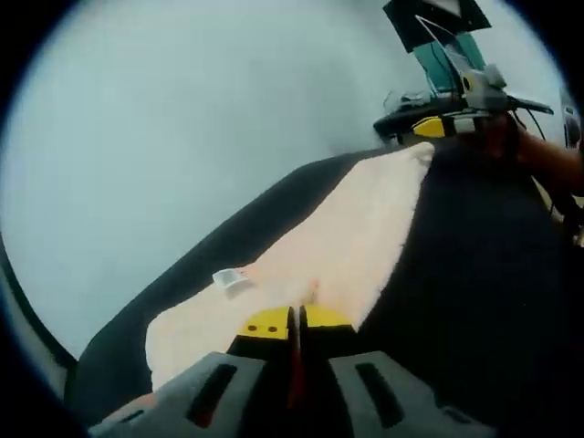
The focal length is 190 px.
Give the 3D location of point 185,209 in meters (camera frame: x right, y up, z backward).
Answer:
(-0.314, 0.031, -0.486)

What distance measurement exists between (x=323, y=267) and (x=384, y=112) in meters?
1.41

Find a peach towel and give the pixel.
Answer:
(356, 237)

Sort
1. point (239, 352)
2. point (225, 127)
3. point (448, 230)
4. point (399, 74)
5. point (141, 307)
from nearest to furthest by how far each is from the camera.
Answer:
point (239, 352) < point (448, 230) < point (141, 307) < point (225, 127) < point (399, 74)

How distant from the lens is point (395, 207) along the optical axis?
0.20 m

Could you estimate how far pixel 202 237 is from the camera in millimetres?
521

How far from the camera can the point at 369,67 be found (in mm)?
1008

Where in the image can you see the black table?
(483, 283)

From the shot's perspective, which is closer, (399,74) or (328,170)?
(328,170)

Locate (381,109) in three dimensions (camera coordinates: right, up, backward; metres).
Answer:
(0.611, 0.793, -1.117)

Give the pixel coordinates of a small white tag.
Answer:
(230, 280)

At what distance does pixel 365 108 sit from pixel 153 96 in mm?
1094

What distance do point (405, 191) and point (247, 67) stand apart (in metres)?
0.69

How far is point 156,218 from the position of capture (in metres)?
0.43

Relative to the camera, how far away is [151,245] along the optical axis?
1.391 feet

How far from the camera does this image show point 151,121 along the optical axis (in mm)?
379

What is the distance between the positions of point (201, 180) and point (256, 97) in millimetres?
358

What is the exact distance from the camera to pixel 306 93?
2.334 ft

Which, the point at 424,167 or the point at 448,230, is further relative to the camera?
the point at 424,167

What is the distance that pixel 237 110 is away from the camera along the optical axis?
546mm
